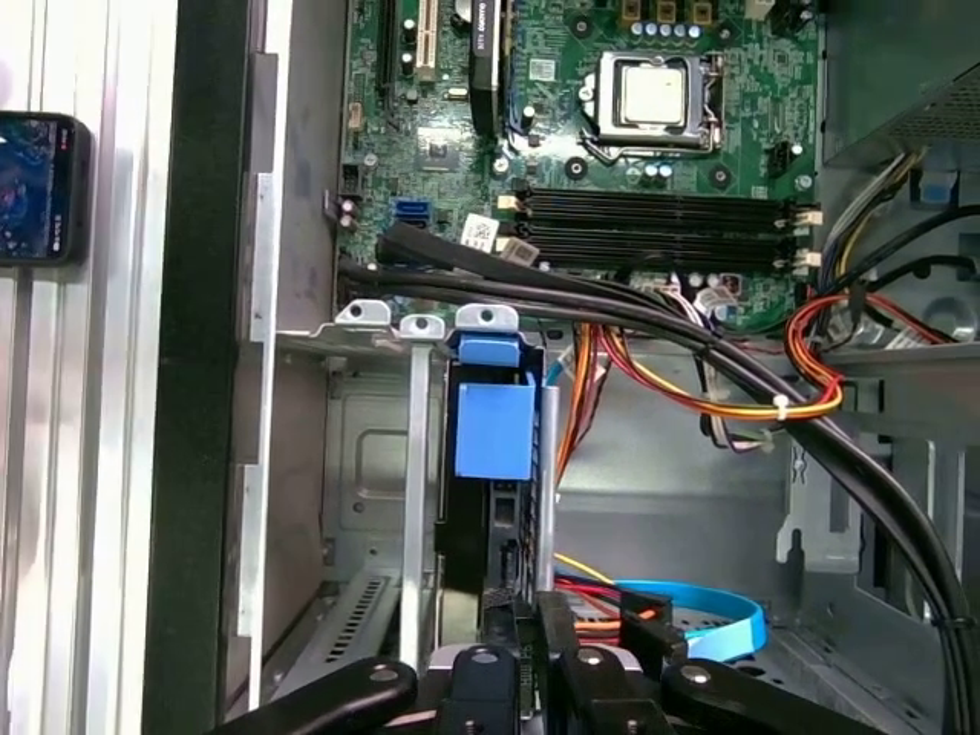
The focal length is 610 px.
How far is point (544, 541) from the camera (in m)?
0.178
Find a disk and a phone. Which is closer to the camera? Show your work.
Disk: pixel (487, 529), depth: about 17.3 cm
Phone: pixel (37, 182), depth: about 31.3 cm
Compare the depths: 17.3 < 31.3
Answer: disk
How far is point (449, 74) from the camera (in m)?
0.312
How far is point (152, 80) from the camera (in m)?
0.327
